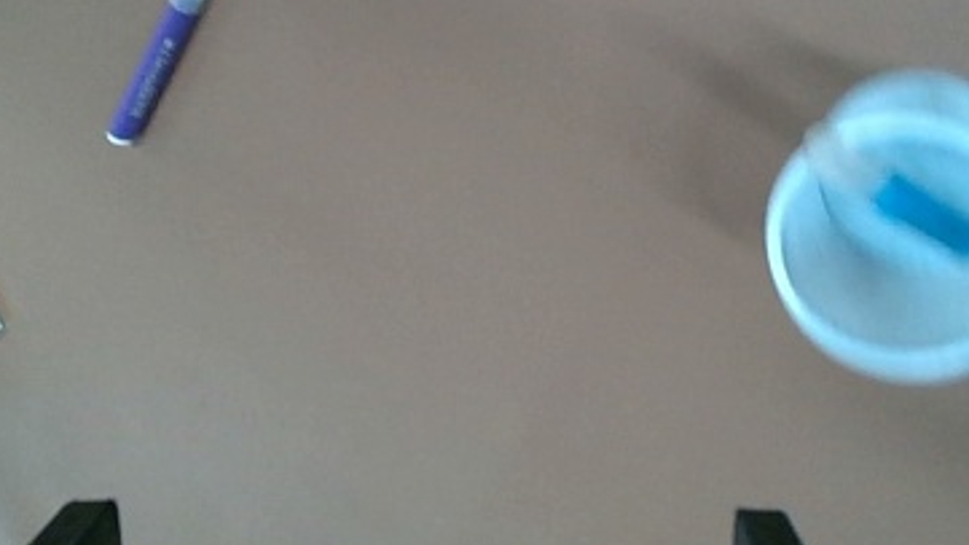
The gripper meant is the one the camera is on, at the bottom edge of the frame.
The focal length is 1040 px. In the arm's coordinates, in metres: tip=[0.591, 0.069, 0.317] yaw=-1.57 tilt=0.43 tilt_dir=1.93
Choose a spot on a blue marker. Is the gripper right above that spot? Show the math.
Blue marker: pixel (930, 216)
Going straight down, the gripper lands at: (766, 113)
Offset right in the picture ≈ 0.070 m
Offset up in the picture ≈ -0.021 m
Picture right, in the arm's axes = (cos(yaw), sin(yaw)) = (cos(-1.57), sin(-1.57)) = (0.001, -1.000)
Picture up, in the arm's axes = (-sin(yaw), cos(yaw)) = (1.000, 0.001)
Move = offset right · picture right + offset up · picture up = 0.070 · (0.001, -1.000) + (-0.021) · (1.000, 0.001) = (-0.021, -0.070) m
Target = tip + move = (0.591, 0.069) + (-0.021, -0.070) = (0.570, -0.001) m
Length of the move = √((-0.021)² + (-0.070)²) = 0.073 m
Lined up (within 0.02 m)? 0.073 ≥ 0.02, so no
